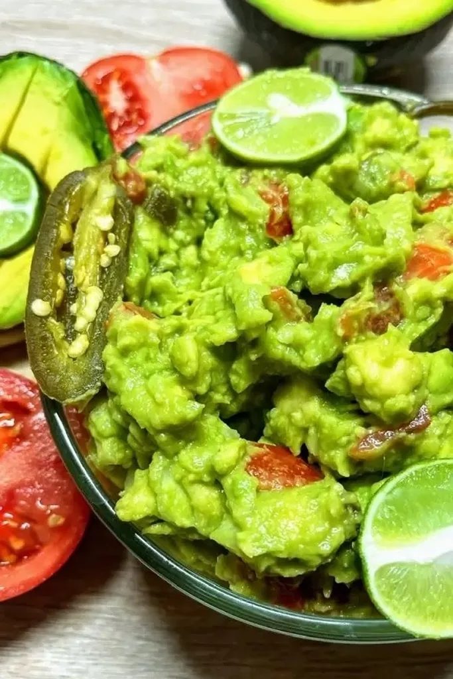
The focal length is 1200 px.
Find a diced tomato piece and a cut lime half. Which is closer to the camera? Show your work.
Diced tomato piece: pixel (389, 434), depth ≈ 35.6 cm
Cut lime half: pixel (280, 117), depth ≈ 41.4 cm
Comparison: 35.6 < 41.4
Closer to the camera: diced tomato piece
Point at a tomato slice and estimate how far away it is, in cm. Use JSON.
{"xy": [160, 89], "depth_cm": 50.5}
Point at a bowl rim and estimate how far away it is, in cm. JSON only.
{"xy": [168, 561], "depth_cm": 37.4}
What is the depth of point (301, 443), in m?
0.366
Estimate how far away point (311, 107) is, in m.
0.415
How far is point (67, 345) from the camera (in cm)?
38.4
